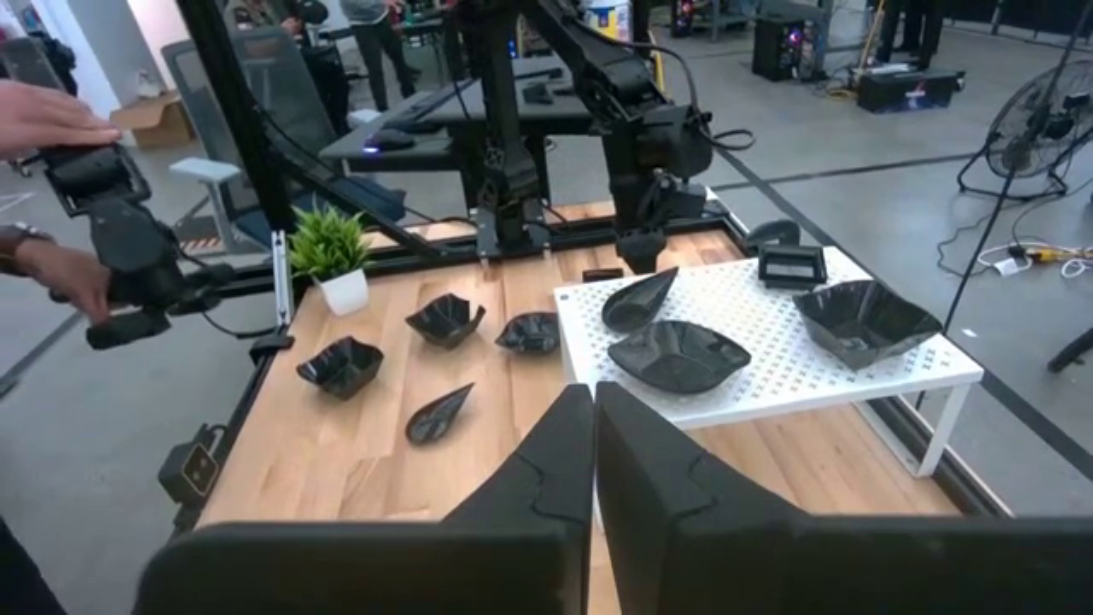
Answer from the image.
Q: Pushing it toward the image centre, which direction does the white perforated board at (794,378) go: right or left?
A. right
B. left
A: B
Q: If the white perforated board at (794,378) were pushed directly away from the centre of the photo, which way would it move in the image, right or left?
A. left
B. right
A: B
